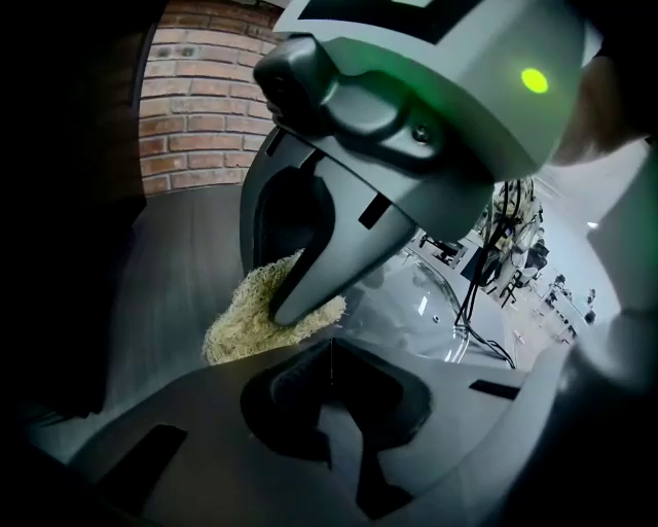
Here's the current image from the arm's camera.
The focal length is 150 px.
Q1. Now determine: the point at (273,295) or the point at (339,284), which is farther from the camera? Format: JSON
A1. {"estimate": "point at (273,295)"}

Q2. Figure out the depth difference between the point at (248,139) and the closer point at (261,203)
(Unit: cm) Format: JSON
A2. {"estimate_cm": 32.6}

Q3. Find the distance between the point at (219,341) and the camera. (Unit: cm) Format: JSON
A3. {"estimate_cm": 9.2}

